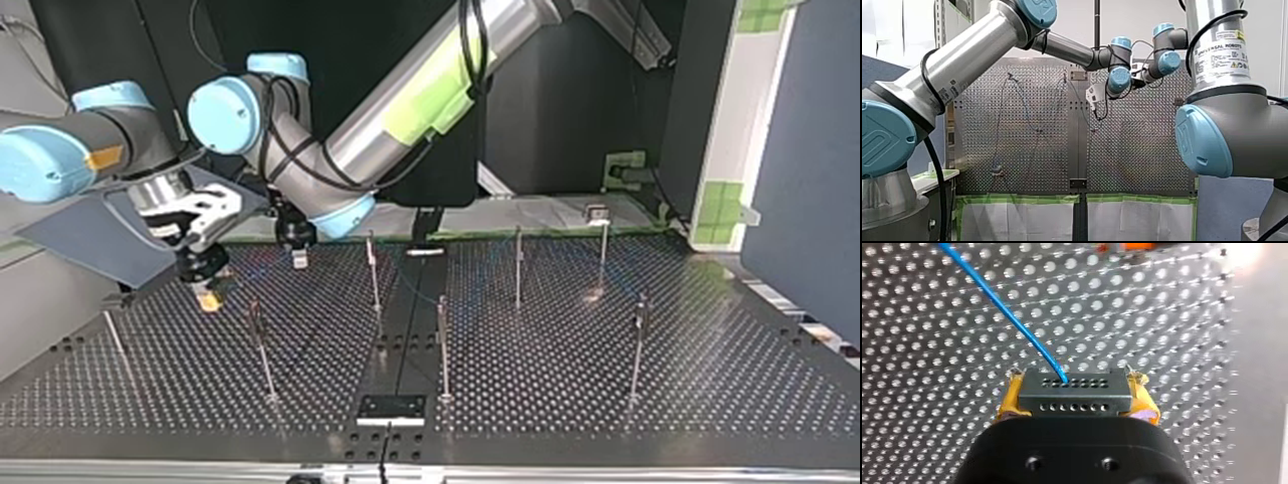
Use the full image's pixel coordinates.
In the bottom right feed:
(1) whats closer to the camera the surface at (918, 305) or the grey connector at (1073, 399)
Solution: The grey connector at (1073, 399).
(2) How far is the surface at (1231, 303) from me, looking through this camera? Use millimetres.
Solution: Approximately 293 millimetres.
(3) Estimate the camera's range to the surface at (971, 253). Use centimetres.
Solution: Approximately 29.6 centimetres.
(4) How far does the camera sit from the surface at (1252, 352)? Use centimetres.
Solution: Approximately 30.5 centimetres.
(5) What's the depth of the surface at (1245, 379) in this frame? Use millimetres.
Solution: Approximately 315 millimetres.
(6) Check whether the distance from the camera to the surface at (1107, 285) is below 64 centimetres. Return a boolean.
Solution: True
